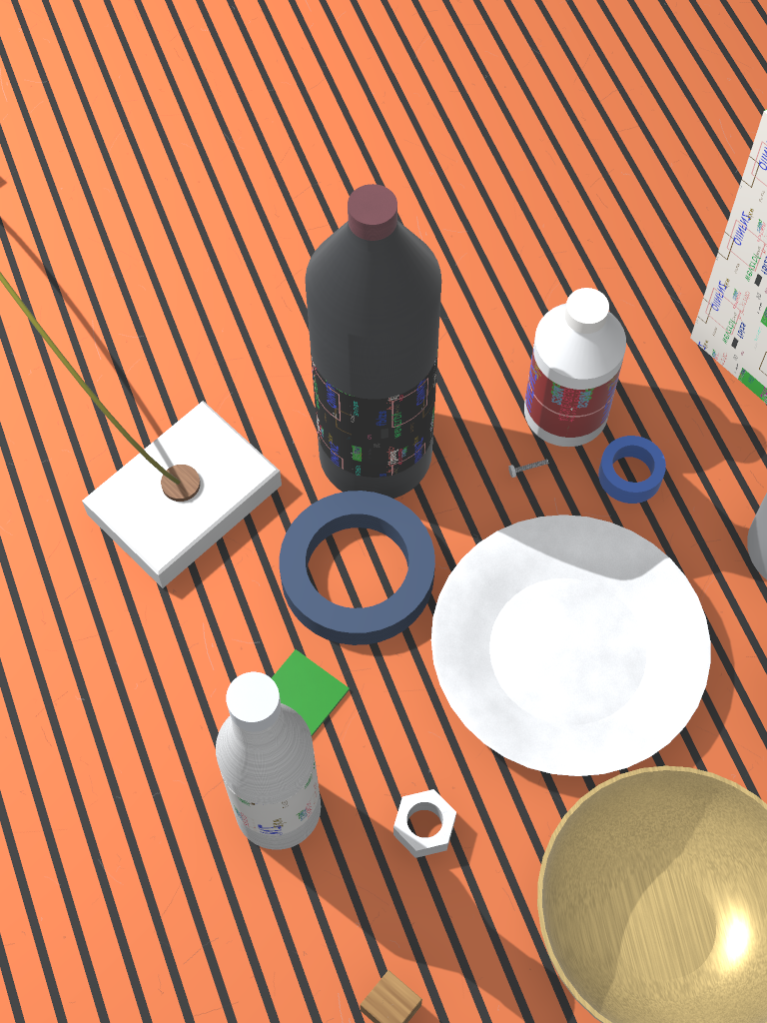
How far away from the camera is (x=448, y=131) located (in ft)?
4.444

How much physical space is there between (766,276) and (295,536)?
1.281 ft

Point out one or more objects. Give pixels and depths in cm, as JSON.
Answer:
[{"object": "plate", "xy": [570, 645], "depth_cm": 114.2}]

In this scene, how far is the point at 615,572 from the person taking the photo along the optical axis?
116.1 centimetres

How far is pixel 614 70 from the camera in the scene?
1.384 metres

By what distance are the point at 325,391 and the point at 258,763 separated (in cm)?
27.7

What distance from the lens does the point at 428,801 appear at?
1.074 meters

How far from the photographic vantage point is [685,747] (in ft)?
3.648

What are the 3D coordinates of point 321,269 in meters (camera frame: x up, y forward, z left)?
(0.153, 0.988, 0.039)

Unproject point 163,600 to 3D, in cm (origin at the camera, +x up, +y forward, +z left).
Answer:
(-6.6, 116.2, 16.3)

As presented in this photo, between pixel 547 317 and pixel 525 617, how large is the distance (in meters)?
0.220

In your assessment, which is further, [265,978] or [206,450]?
[206,450]

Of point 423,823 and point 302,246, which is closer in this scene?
point 423,823

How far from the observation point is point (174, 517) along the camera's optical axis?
45.71 inches

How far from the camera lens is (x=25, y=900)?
3.496 feet

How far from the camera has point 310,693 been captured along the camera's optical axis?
3.694ft

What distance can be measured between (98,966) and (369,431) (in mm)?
406

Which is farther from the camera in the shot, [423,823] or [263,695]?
[423,823]
